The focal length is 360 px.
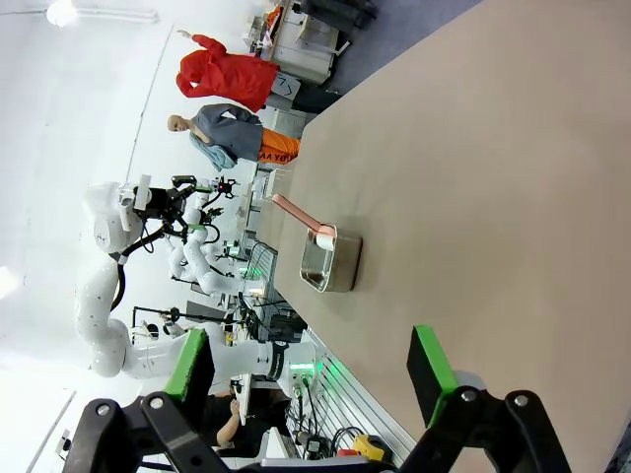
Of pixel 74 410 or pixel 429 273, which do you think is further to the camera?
pixel 74 410

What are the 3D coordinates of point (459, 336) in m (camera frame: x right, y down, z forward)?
(0.159, 0.105, 0.369)

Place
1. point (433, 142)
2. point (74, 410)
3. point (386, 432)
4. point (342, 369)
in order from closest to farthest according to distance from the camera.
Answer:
1. point (433, 142)
2. point (386, 432)
3. point (342, 369)
4. point (74, 410)

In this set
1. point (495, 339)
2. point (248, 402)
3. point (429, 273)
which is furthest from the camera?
point (248, 402)

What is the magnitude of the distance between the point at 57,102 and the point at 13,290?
2.488 metres

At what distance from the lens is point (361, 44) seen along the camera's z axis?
3.338 metres

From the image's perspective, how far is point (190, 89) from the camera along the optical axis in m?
2.956

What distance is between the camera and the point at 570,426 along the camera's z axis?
8.24 inches

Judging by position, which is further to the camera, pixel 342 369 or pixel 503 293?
pixel 342 369

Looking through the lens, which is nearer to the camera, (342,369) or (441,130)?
(441,130)

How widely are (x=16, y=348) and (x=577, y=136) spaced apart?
566.0 centimetres

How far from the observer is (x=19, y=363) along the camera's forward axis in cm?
335.0

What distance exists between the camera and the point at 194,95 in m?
2.988

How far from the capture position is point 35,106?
10.823 feet

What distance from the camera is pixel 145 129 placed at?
3918mm

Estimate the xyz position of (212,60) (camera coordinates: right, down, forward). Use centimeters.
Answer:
(-94.0, -163.7, 285.3)

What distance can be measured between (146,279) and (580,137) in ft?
14.417

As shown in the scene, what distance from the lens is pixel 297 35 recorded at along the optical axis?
3.697m

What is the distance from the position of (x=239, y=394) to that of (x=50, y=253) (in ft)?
10.844

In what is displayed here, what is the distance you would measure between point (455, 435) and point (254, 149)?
3274 mm

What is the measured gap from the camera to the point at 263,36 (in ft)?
12.234

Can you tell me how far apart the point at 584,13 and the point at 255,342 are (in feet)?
3.662

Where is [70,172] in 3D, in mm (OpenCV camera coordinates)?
(-3037, -855, 3632)
